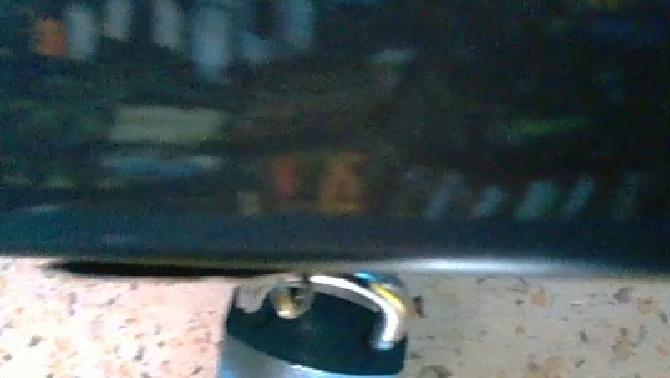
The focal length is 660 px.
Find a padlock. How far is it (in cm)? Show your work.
Pixel: (314, 343)
Opposite edges: (226, 333), (404, 363)
Size in the image = √((404 − 226)² + (363 − 333)²) = 181 px
Real size ≈ 2.4 cm
Depth = focal length × real size ÷ size in the image = 660 × 2.4 ÷ 181 = 8.8 cm
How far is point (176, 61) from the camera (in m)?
0.040
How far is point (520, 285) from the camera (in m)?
0.107
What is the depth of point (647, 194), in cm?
3.1
